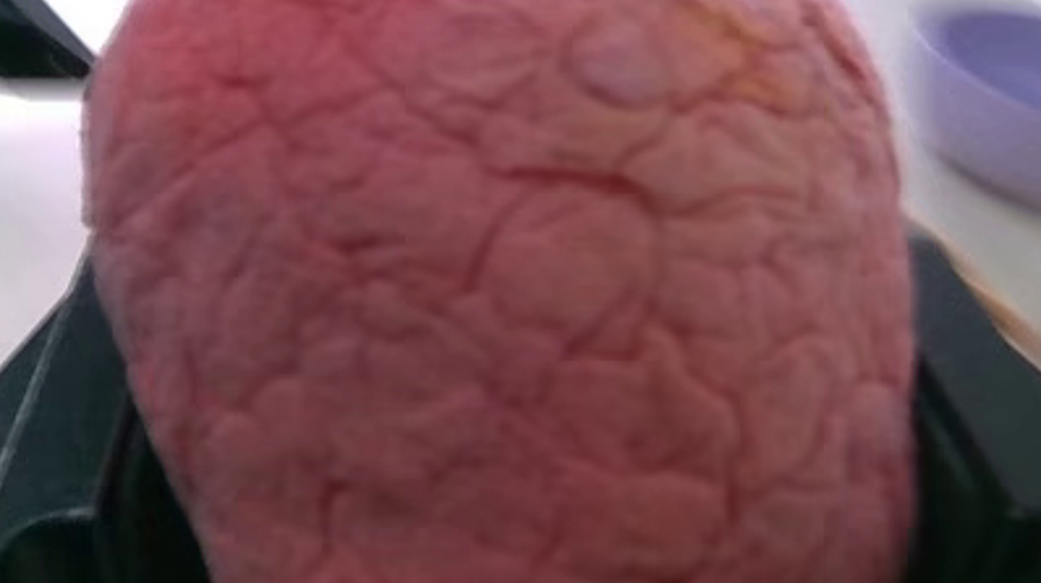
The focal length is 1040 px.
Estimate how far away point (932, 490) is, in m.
0.061
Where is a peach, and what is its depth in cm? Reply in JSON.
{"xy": [511, 312], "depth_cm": 5.4}
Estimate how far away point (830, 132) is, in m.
0.061
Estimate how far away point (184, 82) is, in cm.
6.0
